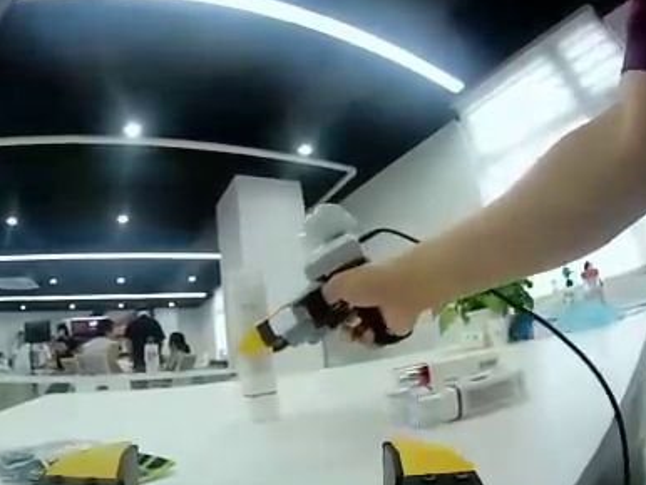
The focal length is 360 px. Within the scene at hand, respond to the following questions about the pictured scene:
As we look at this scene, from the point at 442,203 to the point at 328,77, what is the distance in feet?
4.64

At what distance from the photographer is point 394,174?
11.733 ft

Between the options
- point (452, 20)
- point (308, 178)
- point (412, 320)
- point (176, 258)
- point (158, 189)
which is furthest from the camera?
point (176, 258)

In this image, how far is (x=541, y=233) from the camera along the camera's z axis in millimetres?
247

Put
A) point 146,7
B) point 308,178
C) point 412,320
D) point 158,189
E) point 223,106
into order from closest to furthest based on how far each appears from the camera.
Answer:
point 412,320 → point 146,7 → point 223,106 → point 158,189 → point 308,178

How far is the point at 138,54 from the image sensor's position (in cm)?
189.5

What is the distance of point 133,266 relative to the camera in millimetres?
4706

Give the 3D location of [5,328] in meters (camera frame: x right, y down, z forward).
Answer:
(-4.691, 1.193, 3.597)

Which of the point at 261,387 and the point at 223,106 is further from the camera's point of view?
the point at 223,106

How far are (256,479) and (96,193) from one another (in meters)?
3.80

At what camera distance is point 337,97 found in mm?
2750

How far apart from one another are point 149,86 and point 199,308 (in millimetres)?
3640

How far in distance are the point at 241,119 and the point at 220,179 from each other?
36.01 inches

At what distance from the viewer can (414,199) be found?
3.30 metres

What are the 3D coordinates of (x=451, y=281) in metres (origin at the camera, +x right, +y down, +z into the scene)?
(0.117, 0.033, 0.305)

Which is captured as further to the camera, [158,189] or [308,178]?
[308,178]

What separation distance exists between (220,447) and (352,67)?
2.69m

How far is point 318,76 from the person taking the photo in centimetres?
250.0

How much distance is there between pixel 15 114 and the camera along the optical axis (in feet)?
6.11

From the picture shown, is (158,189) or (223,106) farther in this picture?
(158,189)

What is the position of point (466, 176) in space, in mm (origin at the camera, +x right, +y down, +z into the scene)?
(1232, -574, 2818)

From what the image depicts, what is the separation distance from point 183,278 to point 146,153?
2651mm

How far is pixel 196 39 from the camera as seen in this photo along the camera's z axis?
76.49 inches
